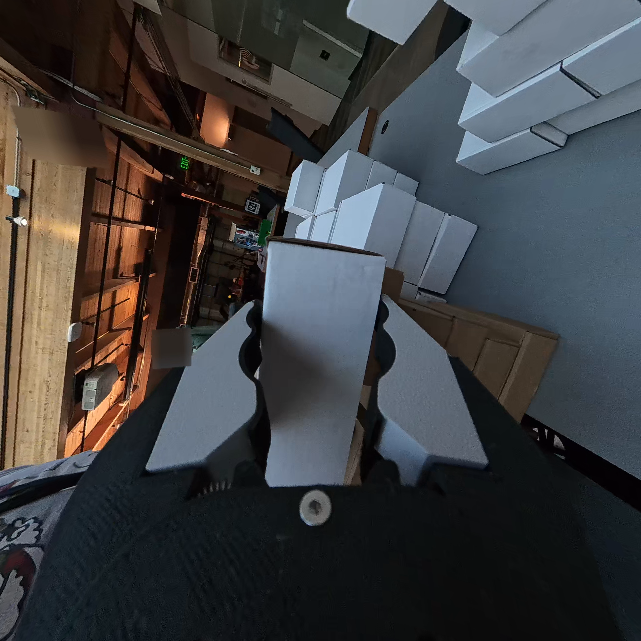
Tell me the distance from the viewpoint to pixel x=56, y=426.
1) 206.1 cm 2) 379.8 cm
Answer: 2) 379.8 cm
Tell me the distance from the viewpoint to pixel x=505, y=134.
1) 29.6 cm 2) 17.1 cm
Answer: 1) 29.6 cm
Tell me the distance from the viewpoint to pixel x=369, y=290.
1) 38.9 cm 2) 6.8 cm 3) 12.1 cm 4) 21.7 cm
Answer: 3) 12.1 cm
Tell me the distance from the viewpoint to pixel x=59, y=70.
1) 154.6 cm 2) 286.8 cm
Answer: 2) 286.8 cm
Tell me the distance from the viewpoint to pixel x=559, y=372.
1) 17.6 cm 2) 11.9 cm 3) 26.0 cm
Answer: 3) 26.0 cm
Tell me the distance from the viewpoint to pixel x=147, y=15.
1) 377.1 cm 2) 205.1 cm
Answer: 1) 377.1 cm
